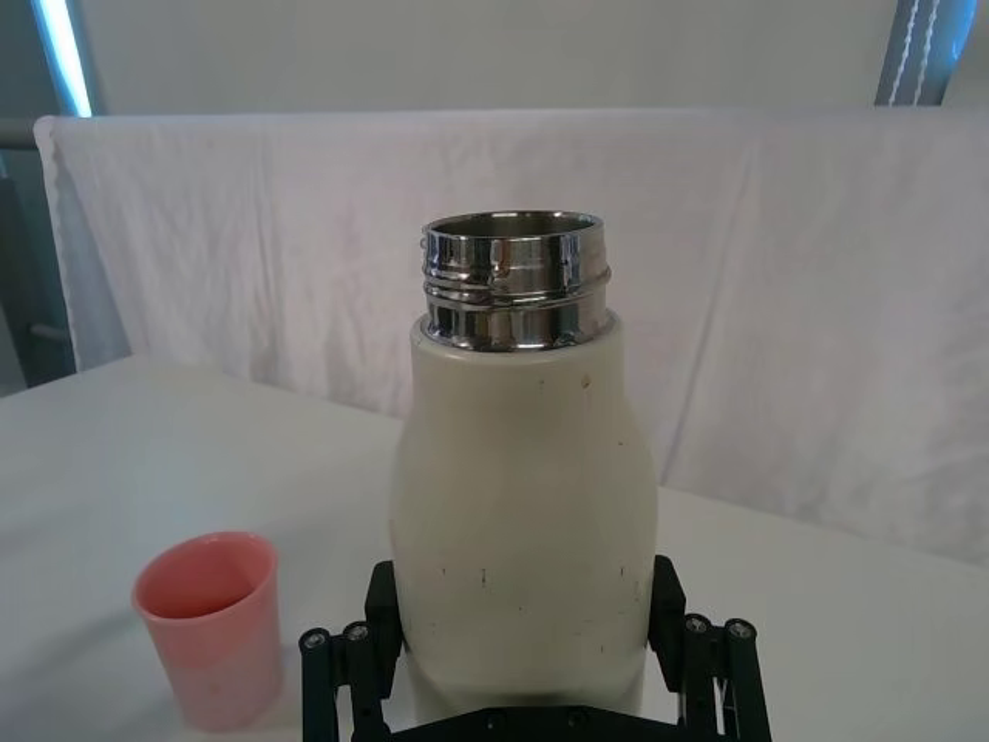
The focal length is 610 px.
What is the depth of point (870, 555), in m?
0.443
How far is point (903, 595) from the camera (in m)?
0.405
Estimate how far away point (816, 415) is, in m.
0.511
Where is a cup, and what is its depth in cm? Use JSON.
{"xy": [204, 599], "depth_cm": 33.3}
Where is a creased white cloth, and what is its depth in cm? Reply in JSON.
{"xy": [798, 289], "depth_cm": 48.6}
